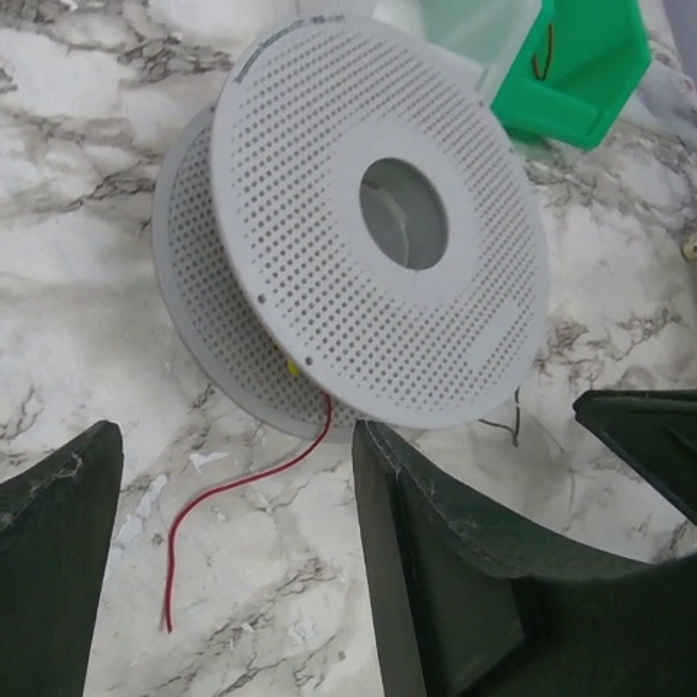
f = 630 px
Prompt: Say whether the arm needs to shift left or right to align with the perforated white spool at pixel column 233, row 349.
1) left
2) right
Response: 1) left

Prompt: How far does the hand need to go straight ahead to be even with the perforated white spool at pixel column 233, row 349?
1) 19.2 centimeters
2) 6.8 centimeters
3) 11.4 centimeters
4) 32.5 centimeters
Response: 3) 11.4 centimeters

